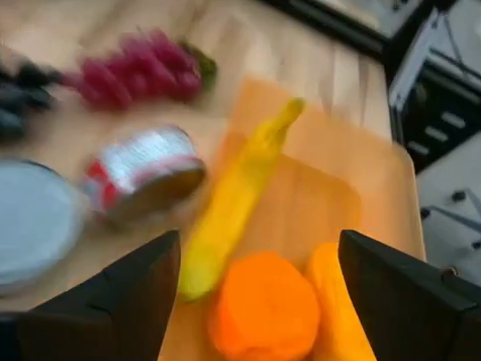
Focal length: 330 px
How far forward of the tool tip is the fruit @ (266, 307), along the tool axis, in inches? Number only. 2.8
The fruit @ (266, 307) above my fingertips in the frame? no
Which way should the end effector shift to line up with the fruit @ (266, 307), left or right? right
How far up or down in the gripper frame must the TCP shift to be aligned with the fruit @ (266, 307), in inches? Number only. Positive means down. 3.4
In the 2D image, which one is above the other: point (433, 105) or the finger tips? point (433, 105)
